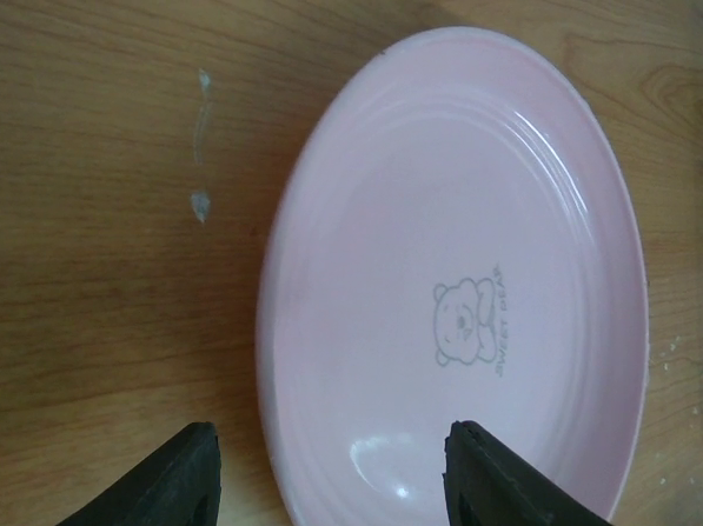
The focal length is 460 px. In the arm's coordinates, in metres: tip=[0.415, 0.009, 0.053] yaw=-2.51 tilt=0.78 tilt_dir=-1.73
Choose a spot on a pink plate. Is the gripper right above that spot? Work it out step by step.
Pink plate: at (455, 272)
Spot straight below the gripper: (283, 431)
Error right in the picture ≈ 0.081 m
Error up in the picture ≈ 0.045 m
Picture right, in the arm's axes = (cos(yaw), sin(yaw)) = (cos(-2.51), sin(-2.51)) = (-0.807, -0.590)
Picture up, in the arm's axes = (-sin(yaw), cos(yaw)) = (0.590, -0.807)
Move = error right * picture right + error up * picture up = 0.081 * (-0.807, -0.590) + 0.045 * (0.590, -0.807) = (-0.039, -0.084) m
Target = tip + move = (0.415, 0.009) + (-0.039, -0.084) = (0.376, -0.075) m
Distance to move = sqrt((-0.039)^2 + (-0.084)^2) = 0.093 m
Lined up (within 0.02 m)? 0.093 >= 0.02, so no
